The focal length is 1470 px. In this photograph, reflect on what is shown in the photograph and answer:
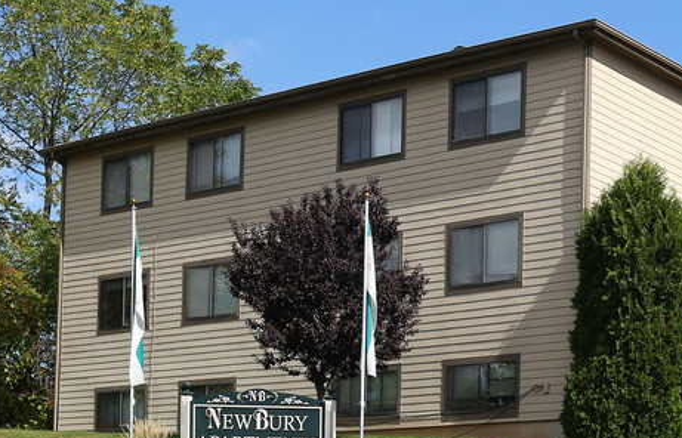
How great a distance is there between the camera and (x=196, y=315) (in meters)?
33.0

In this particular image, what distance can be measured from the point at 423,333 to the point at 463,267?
1557 millimetres

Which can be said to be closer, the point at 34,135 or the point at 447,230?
the point at 447,230

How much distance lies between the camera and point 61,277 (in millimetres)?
36418

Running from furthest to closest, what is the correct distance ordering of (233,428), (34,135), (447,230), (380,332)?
1. (34,135)
2. (447,230)
3. (380,332)
4. (233,428)

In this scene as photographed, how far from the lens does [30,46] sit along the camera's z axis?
48.4m

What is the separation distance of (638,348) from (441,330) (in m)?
5.41

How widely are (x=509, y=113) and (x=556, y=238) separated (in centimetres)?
280

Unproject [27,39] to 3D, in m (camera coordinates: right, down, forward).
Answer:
(-9.86, -5.68, 48.41)

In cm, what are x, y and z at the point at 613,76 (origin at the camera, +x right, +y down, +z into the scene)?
(513, -271, 2750)

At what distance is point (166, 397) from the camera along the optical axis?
33.1m

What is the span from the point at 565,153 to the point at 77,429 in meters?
14.2

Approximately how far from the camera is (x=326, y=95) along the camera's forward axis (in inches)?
1235

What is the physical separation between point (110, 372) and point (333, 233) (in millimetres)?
12065

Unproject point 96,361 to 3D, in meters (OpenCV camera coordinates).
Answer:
(-5.66, 3.35, 35.16)

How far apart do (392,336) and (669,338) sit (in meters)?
4.66

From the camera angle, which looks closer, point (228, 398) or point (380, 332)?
point (228, 398)

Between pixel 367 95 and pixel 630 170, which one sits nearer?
pixel 630 170

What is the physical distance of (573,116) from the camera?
2711cm

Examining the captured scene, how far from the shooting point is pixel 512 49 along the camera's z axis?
91.8 feet

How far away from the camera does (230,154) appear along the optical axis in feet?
110

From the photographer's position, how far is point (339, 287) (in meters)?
24.2

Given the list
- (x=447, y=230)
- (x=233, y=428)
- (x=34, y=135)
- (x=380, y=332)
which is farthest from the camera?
(x=34, y=135)
